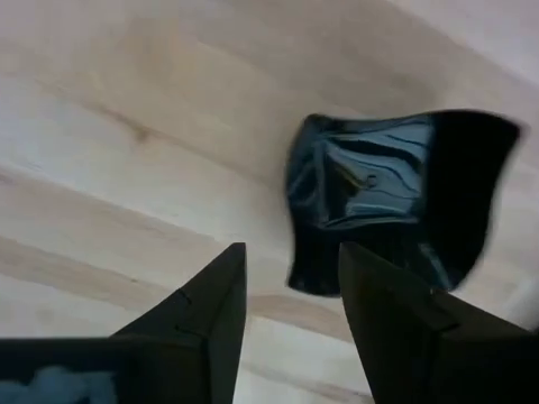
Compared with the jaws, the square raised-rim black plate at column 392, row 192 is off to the right.
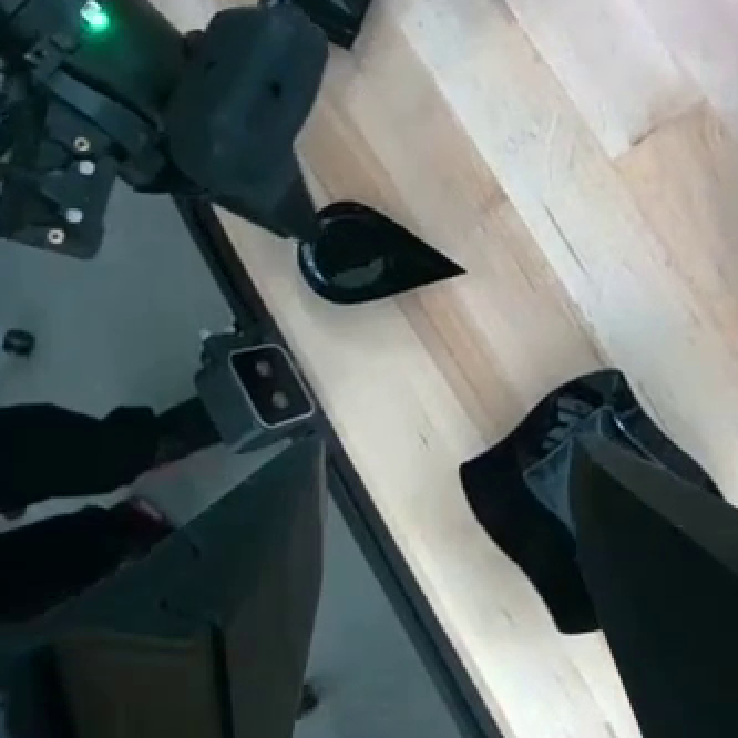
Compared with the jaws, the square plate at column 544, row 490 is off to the right.
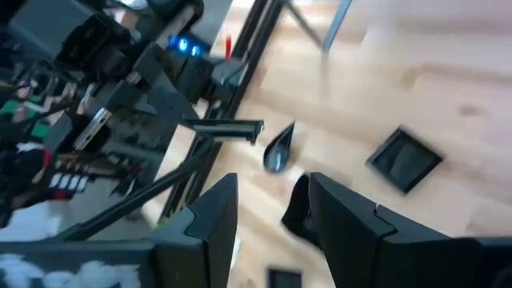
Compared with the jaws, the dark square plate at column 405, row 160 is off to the right.
